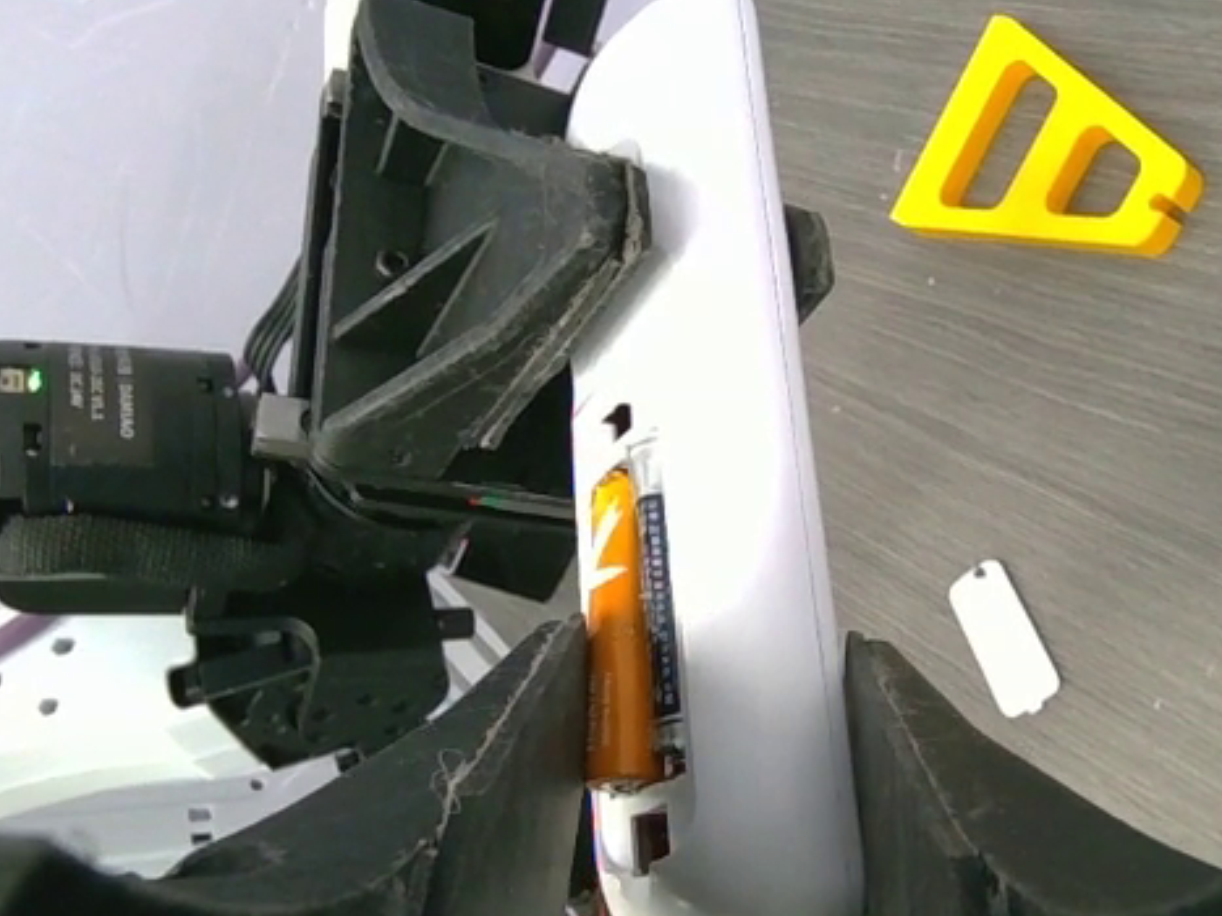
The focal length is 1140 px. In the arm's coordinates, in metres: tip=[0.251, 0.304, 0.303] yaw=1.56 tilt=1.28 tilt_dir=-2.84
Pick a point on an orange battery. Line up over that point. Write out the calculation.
Orange battery: pixel (629, 768)
Where the gripper would land: (715, 657)
Gap right in the image ~ 0.001 m
Gap up in the image ~ -0.015 m
Image right, in the arm's axes = (cos(yaw), sin(yaw)) = (cos(1.56), sin(1.56)) = (0.011, 1.000)
Image up, in the arm's axes = (-sin(yaw), cos(yaw)) = (-1.000, 0.011)
Move = gap right * image right + gap up * image up = 0.001 * (0.011, 1.000) + (-0.015) * (-1.000, 0.011) = (0.015, 0.001) m
Target = tip + move = (0.251, 0.304) + (0.015, 0.001) = (0.266, 0.305) m
Length of the move = sqrt(0.015**2 + 0.001**2) = 0.015 m
Lined up to begin with (within 0.02 m)? 0.015 < 0.02, so yes
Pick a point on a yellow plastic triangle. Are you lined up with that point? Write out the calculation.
Yellow plastic triangle: pixel (1089, 121)
Where the gripper would land: (715, 657)
Gap right in the image ~ -0.069 m (measured in the arm's xy plane; from this camera angle, the point appears right of the landing spot)
Gap up in the image ~ 0.245 m
Image right, in the arm's axes = (cos(yaw), sin(yaw)) = (cos(1.56), sin(1.56)) = (0.011, 1.000)
Image up, in the arm's axes = (-sin(yaw), cos(yaw)) = (-1.000, 0.011)
Move = gap right * image right + gap up * image up = -0.069 * (0.011, 1.000) + 0.245 * (-1.000, 0.011) = (-0.246, -0.066) m
Target = tip + move = (0.251, 0.304) + (-0.246, -0.066) = (0.005, 0.238) m
Length of the move = sqrt((-0.246)**2 + (-0.066)**2) = 0.255 m
Lined up (within 0.02 m)? 0.255 >= 0.02, so no
